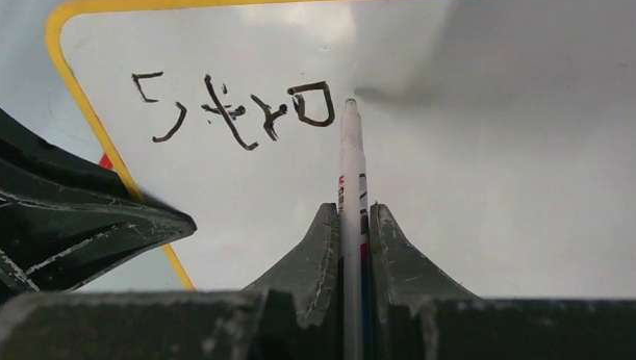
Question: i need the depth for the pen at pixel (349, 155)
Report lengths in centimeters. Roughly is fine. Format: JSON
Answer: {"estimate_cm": 15}

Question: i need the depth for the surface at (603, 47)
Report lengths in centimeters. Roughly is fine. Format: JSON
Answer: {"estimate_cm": 15}

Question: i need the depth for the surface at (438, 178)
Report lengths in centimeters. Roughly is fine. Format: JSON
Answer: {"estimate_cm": 21}

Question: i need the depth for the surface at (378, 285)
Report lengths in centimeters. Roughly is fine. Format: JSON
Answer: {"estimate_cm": 8}

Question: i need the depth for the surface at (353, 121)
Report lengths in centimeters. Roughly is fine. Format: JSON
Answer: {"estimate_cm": 17}

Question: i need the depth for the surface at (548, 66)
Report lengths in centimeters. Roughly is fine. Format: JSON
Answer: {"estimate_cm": 16}

